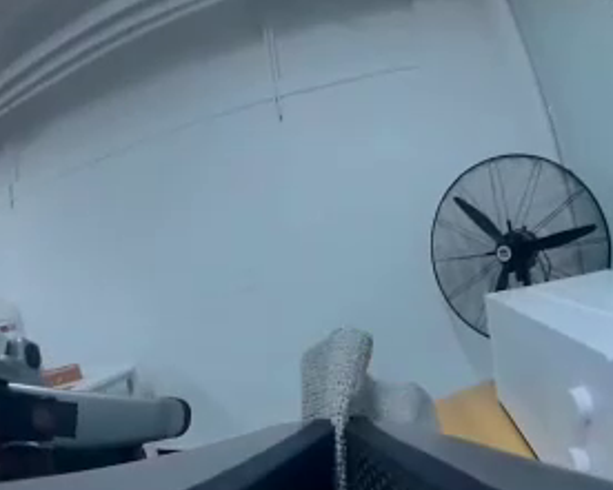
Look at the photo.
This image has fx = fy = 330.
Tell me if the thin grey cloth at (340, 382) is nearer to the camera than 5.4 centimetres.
no
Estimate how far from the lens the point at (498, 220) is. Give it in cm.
126.7 centimetres
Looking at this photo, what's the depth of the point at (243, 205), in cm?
194.4 centimetres
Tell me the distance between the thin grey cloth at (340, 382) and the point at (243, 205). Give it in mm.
1896 millimetres
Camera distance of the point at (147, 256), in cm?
208.4 centimetres
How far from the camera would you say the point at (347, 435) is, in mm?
93 millimetres
